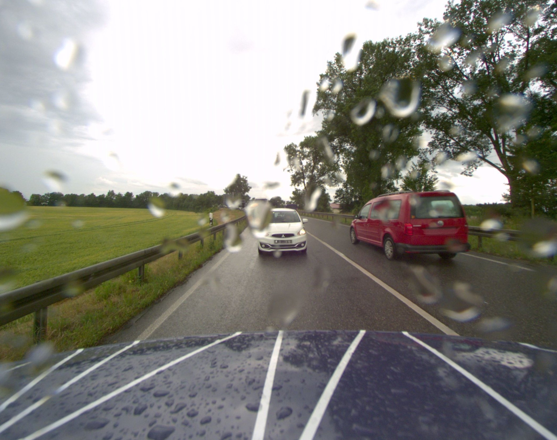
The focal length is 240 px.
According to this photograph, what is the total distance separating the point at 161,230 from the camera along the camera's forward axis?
100ft

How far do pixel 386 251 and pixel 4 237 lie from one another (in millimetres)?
30091

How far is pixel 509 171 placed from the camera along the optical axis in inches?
591

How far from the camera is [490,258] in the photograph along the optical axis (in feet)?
13.7

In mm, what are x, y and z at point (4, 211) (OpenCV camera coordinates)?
(-70788, -2344, 63313)

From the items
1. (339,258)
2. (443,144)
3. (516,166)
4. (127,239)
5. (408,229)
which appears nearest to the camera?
(408,229)

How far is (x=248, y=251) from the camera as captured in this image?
9.32 meters

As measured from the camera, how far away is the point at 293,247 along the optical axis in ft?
24.2

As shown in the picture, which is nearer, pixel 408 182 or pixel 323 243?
pixel 323 243

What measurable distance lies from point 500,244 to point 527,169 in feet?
51.9

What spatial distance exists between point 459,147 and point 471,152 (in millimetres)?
3926

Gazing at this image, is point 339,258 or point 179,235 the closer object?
point 339,258

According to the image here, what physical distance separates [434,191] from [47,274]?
26.8 m

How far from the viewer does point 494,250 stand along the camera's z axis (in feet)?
14.0

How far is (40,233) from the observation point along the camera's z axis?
24.5 m

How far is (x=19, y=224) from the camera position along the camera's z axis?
3520 centimetres

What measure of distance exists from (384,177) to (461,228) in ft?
187

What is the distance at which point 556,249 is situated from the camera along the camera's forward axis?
560 cm

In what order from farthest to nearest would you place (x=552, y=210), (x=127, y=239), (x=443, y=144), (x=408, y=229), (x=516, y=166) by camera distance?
(x=443, y=144), (x=552, y=210), (x=127, y=239), (x=516, y=166), (x=408, y=229)

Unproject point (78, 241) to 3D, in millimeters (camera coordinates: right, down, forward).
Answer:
(-15819, 1645, 19426)

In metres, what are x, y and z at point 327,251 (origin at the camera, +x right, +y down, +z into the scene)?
(1.82, 1.15, 8.95)

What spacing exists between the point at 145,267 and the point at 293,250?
13.3 ft

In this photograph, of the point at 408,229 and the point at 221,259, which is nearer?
the point at 408,229
